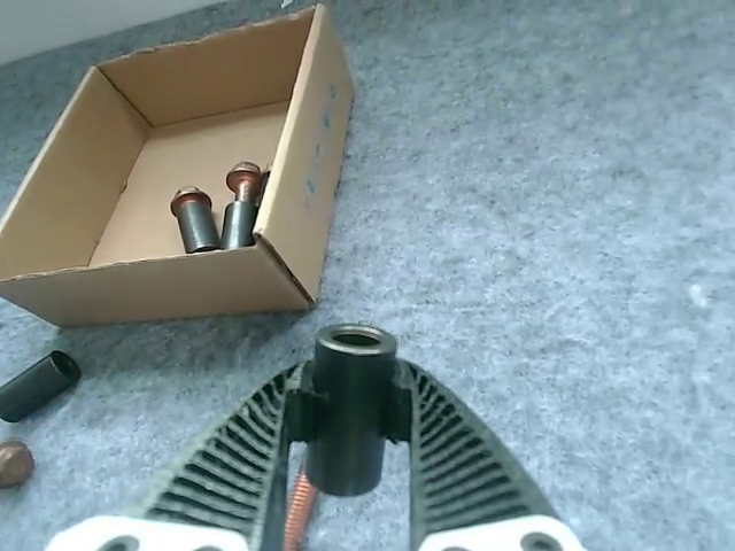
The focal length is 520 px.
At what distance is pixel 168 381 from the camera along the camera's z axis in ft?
0.763

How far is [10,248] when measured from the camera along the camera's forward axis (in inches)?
9.77

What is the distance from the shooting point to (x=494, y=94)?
0.271 meters

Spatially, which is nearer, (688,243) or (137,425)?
(688,243)

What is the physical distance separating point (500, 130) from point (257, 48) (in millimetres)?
144

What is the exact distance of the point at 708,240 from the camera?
193 millimetres

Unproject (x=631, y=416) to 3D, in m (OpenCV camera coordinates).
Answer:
(0.081, 0.046, 0.168)

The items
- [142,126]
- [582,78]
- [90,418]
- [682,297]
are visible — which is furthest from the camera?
[142,126]

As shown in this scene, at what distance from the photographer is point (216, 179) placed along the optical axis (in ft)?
0.981

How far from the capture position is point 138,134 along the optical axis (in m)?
0.336

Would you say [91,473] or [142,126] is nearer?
[91,473]

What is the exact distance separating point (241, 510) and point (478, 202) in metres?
0.182

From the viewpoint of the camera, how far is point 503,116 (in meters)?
0.260

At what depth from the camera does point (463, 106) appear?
0.273m

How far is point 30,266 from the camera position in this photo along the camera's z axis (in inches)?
10.12

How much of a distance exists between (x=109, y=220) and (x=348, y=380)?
0.833ft

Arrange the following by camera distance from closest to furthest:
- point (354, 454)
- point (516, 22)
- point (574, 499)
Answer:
point (354, 454) → point (574, 499) → point (516, 22)

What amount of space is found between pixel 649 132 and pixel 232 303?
0.199 meters

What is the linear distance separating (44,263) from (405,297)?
18.8 centimetres

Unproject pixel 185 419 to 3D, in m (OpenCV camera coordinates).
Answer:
(-0.082, 0.061, 0.219)

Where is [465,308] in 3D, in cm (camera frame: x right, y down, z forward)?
(3.4, 1.3, 20.8)

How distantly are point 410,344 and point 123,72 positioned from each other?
9.73 inches

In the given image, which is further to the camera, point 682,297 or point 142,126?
point 142,126
